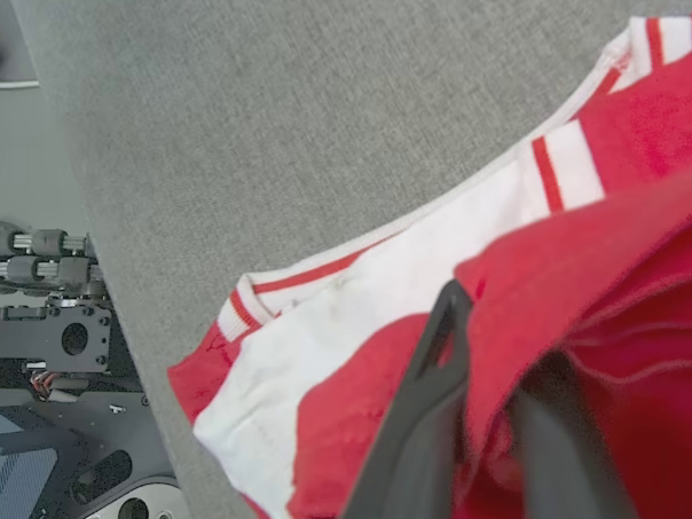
The segment joining the white sleeve at (392, 291) and pixel (442, 13) has a length of 8.9cm.
The white sleeve at (392, 291) appears at a camera distance of 15.8cm.
The distance from pixel (395, 171) to pixel (374, 94) is 2.7cm.
The estimated depth of pixel (442, 13) from the camera is 17.2cm.
Pixel (395, 171) has a depth from the camera of 17.3cm.
